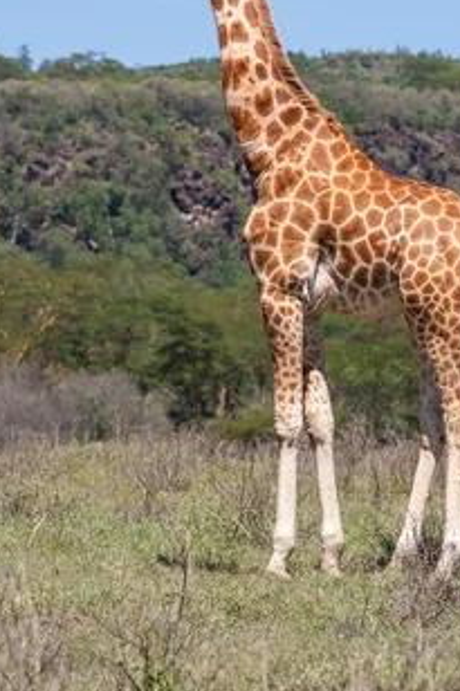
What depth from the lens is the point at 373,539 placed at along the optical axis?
21.2 m

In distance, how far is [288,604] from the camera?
55.0 feet

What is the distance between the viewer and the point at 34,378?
77.5 m

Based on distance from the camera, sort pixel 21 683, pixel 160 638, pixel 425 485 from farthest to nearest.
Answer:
pixel 425 485 → pixel 160 638 → pixel 21 683

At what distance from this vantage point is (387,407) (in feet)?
248

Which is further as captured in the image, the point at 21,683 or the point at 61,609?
the point at 61,609

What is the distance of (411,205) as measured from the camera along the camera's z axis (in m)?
18.8

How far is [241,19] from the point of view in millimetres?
20120

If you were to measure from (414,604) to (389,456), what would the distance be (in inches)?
506

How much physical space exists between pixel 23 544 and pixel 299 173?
2.32m

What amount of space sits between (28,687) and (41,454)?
17627 millimetres

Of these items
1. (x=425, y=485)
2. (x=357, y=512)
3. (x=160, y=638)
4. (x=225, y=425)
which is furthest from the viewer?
(x=225, y=425)

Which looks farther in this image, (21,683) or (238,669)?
(238,669)

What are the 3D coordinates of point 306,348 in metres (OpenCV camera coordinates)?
(0.37, 0.02, 19.71)

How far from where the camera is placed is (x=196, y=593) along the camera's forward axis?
17.1m

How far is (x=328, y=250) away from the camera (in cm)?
1912

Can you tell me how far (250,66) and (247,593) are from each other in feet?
11.8

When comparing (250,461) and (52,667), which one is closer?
(52,667)

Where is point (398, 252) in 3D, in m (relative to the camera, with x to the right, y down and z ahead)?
(0.77, -0.43, 18.72)

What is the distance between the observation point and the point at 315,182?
19.1 m

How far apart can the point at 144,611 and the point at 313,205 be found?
5480mm

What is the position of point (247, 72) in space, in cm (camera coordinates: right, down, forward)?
(9, -133, 1994)

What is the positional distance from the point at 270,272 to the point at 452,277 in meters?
0.95
